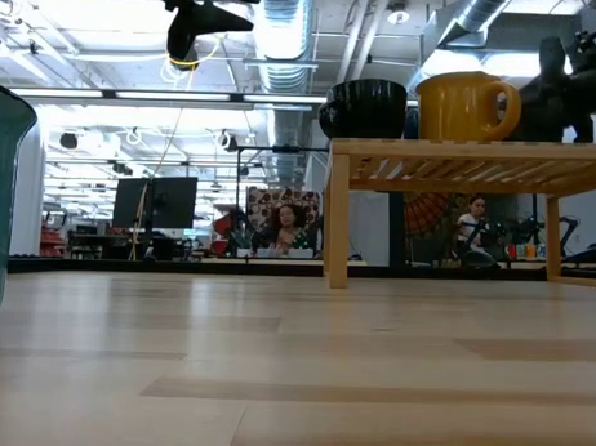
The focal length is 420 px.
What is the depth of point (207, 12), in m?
0.537
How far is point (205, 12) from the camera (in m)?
0.537
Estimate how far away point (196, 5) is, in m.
0.543
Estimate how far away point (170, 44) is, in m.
0.556
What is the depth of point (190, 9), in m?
0.532
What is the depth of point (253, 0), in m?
0.512
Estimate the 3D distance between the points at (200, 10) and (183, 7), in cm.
2.4
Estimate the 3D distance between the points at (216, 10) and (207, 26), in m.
0.029
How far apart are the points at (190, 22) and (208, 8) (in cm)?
3.2
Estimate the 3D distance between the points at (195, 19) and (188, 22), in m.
0.013
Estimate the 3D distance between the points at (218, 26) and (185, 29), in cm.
4.5
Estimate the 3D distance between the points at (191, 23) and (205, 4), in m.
0.035
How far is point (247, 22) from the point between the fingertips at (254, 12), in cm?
1.8
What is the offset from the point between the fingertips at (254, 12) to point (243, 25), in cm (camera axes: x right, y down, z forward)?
-1.6, 1.2, 0.9
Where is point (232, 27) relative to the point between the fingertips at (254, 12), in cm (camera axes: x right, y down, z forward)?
-2.9, 1.6, 0.9
